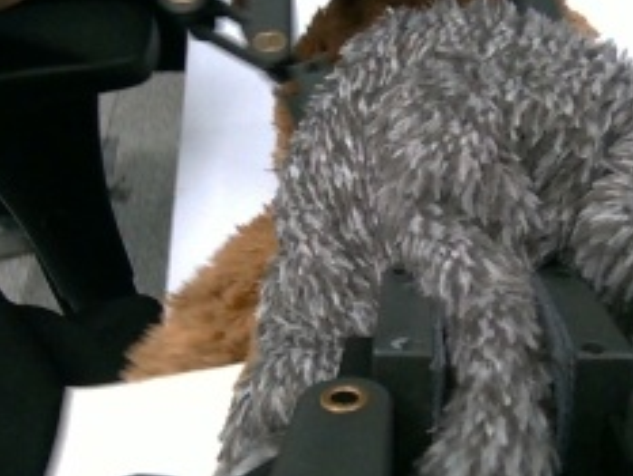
The grey garment at pixel <468, 140> and the point at <31, 461> sit about 28.2 cm from each other.
The picture puts the grey garment at pixel <468, 140> at a depth of 9.2 cm.
In this image, the depth of the point at <31, 461> is roughly 29.5 cm.
The scene depth at the point at <327, 308> is 9.6 cm.
Seen from the camera, of the point at <1, 235> and the point at <101, 232> the further one is the point at <1, 235>.
The camera is separated from the point at <270, 327> by 9.8 cm.
Between the point at <354, 420> and the point at <161, 118>, the lens is nearest to the point at <354, 420>.
The straight-line distance between the point at <1, 235> and the point at <327, 308> is 146.2 cm.
